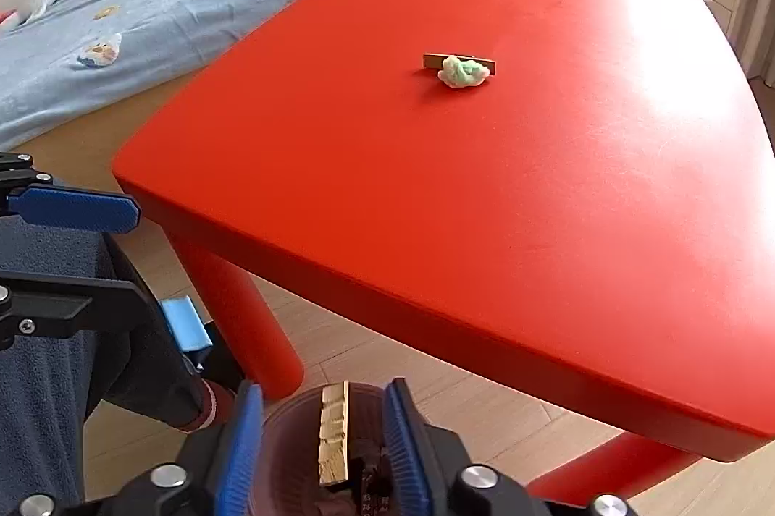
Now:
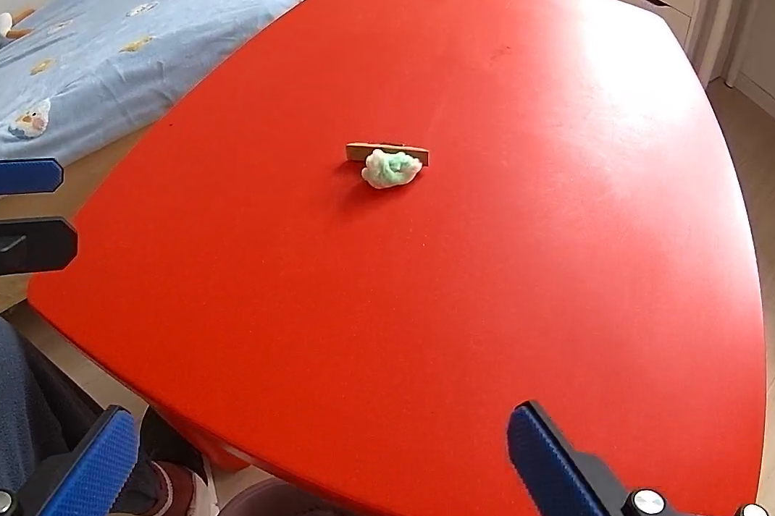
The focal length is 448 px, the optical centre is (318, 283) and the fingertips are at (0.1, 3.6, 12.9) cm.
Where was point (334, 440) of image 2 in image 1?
[425, 268]
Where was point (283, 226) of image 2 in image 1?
[367, 112]
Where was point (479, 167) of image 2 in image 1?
[539, 82]
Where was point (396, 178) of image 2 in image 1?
[469, 79]
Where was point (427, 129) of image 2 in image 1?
[492, 50]
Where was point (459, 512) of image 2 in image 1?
[542, 335]
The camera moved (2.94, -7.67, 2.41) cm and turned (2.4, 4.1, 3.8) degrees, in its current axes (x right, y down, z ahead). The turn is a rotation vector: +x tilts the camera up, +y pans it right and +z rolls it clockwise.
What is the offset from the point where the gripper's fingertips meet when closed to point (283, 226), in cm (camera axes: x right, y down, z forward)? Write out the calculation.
Match in image 1: (367, 112)
Lens distortion: too large to triangulate
Depth by eye ≈ 28.9 cm
Right of the camera = (x − centre x) × depth / focal length = (283 − 318) × 28.9 / 448 = -2.3 cm
Down from the camera = (y − centre y) × depth / focal length = (226 − 283) × 28.9 / 448 = -3.7 cm
From the fingertips = (right, down, depth) − fingertips = (-2.3, -3.7, 28.9) − (0.1, 3.6, 12.9) = (-2.4, -7.3, 16.0) cm
Would the fingertips close on that exact spot? no
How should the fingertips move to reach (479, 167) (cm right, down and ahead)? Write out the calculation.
Match in image 1: (539, 82)
Lens distortion: too large to triangulate
Depth by eye ≈ 29.3 cm
Right of the camera ≈ 11.3 cm
Down from the camera ≈ -8.2 cm
From the fingertips = (right, down, depth) − fingertips = (11.3, -8.2, 29.3) − (0.1, 3.6, 12.9) = (11.2, -11.8, 16.4) cm
Would the fingertips close on that exact spot? no
